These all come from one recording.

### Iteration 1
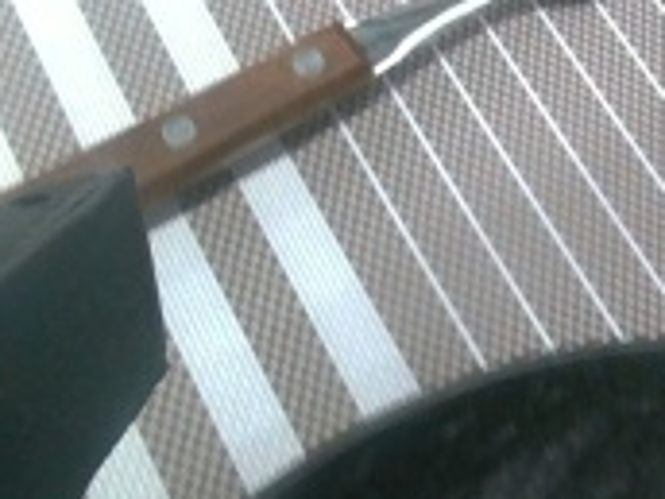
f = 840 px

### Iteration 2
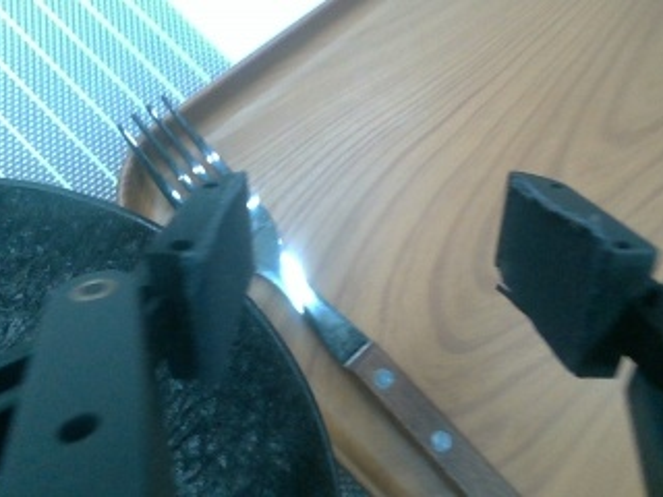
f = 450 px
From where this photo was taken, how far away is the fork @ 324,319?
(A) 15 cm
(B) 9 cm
A
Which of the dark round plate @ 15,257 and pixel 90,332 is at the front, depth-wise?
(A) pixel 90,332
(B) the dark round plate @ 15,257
A
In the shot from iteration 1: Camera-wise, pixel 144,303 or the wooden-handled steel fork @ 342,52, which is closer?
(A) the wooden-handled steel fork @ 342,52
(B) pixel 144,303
B
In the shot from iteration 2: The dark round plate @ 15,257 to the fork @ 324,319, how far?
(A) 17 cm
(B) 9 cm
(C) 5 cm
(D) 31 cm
B
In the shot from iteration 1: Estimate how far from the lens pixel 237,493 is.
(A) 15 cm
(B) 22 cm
A
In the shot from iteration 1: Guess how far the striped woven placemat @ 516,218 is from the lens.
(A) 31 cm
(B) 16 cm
B
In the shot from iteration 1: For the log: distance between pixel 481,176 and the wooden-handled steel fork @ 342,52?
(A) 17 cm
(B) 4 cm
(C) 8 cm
B
